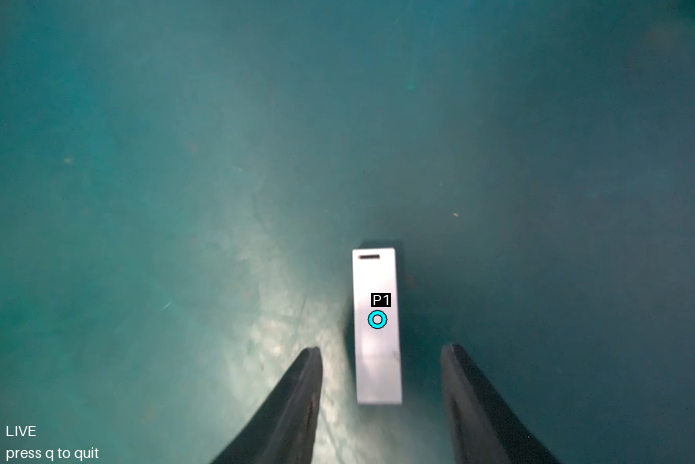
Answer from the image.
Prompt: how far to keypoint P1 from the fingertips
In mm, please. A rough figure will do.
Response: 16 mm

